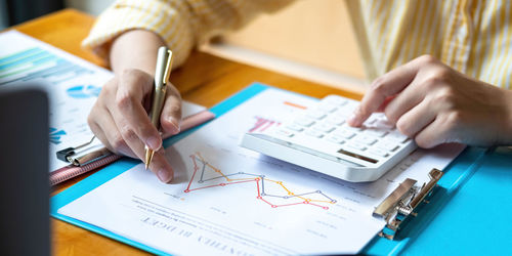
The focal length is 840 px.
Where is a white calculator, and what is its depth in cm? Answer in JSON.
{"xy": [334, 142], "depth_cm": 87.6}
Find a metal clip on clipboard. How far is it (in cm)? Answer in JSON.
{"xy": [404, 203], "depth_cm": 79.0}
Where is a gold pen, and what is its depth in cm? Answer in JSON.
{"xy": [159, 92], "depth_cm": 90.0}
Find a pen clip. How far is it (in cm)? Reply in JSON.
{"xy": [168, 67], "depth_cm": 91.2}
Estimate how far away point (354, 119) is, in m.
0.919
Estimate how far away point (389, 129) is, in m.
0.924
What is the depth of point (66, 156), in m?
0.860
